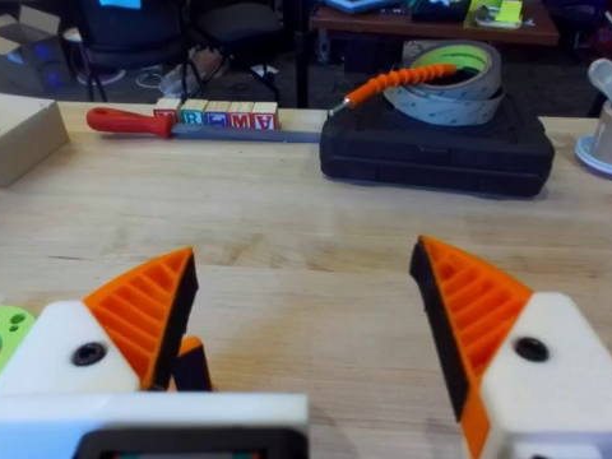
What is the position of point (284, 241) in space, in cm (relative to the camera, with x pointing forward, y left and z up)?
(43.3, 2.0, -1.1)

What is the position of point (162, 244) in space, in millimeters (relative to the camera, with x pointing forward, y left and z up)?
(429, 132, -13)

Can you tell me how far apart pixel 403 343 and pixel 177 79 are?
111.84 inches

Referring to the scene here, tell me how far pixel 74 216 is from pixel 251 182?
181 mm

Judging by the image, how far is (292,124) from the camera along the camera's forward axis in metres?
0.60

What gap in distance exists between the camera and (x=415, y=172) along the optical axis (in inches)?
18.88

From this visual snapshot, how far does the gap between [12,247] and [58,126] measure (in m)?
0.20

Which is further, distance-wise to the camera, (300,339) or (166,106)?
(166,106)

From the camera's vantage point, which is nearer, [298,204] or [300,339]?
[300,339]

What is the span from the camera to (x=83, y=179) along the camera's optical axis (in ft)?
1.68

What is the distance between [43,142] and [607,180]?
636 millimetres

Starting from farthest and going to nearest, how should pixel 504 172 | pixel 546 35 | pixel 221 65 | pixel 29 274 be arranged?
1. pixel 221 65
2. pixel 546 35
3. pixel 504 172
4. pixel 29 274

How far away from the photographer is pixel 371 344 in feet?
1.13

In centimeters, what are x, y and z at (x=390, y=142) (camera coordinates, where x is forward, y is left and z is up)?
(46.5, -8.4, 8.7)

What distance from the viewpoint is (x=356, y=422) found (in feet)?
0.98

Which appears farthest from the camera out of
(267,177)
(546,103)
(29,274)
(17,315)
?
(546,103)

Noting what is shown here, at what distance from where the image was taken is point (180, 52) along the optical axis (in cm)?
218.2

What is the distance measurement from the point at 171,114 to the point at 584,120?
53.8 centimetres

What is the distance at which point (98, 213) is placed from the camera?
0.46 metres

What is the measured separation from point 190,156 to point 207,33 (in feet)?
6.57

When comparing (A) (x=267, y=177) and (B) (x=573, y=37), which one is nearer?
(A) (x=267, y=177)

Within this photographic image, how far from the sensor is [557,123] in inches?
24.14

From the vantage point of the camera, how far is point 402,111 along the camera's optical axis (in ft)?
1.63
